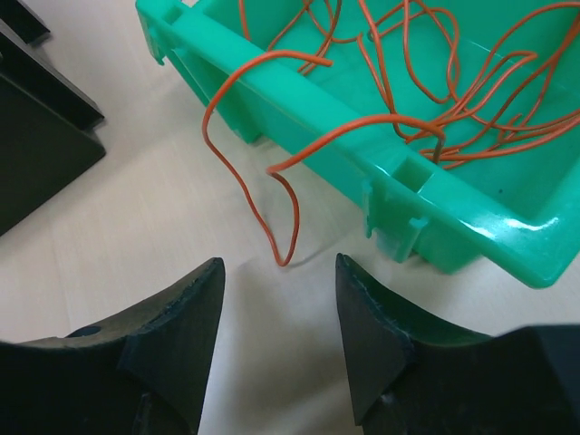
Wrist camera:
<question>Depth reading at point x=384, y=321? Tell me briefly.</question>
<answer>The depth at point x=384, y=321 is 8.2 cm.</answer>
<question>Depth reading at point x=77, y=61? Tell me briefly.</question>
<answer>The depth at point x=77, y=61 is 22.9 cm.</answer>
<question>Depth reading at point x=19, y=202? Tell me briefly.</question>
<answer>The depth at point x=19, y=202 is 18.9 cm.</answer>
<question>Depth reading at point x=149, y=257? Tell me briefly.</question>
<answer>The depth at point x=149, y=257 is 17.6 cm.</answer>
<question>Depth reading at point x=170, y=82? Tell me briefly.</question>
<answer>The depth at point x=170, y=82 is 20.8 cm.</answer>
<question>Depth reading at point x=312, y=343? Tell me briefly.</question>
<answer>The depth at point x=312, y=343 is 15.0 cm.</answer>
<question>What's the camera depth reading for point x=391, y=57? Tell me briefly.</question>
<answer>The range from the camera to point x=391, y=57 is 18.1 cm.</answer>
